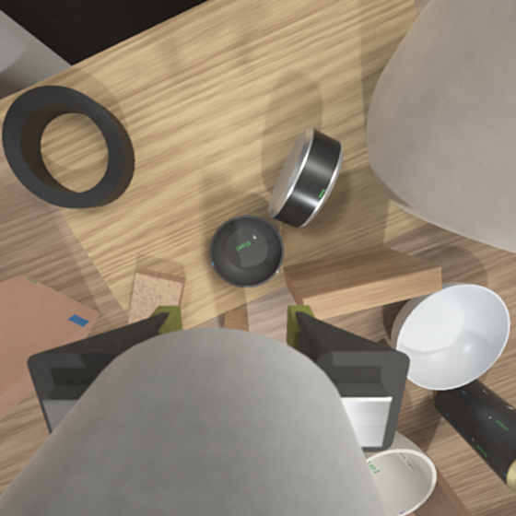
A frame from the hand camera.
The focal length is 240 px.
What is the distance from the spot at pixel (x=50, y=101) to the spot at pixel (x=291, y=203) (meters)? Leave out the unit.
0.231

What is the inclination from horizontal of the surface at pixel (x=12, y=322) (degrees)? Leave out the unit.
90

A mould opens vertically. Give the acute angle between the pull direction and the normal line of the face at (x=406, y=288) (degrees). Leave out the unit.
0

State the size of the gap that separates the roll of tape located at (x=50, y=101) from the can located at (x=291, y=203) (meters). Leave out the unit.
0.143

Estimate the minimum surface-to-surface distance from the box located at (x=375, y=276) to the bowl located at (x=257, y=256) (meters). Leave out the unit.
0.009

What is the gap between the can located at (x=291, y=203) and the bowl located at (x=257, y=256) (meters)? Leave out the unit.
0.008

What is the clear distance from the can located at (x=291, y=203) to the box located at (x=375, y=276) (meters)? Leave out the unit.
0.050

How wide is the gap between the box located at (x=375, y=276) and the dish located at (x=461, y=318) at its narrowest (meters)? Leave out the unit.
0.048

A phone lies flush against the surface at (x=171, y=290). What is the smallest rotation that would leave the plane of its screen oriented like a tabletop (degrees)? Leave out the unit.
0

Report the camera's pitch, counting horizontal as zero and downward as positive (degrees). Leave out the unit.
75

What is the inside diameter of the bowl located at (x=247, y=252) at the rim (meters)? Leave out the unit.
0.075

